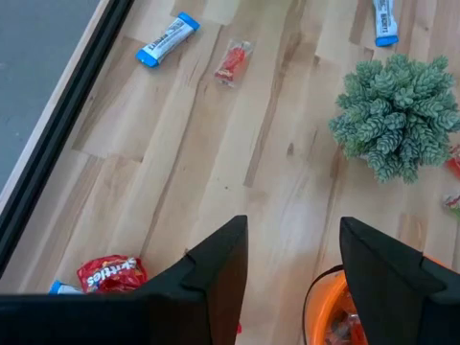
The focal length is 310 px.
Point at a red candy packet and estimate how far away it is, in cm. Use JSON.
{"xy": [114, 273], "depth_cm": 33.3}
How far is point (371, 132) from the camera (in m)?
0.322
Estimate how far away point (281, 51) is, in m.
0.456
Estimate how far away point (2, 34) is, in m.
1.250
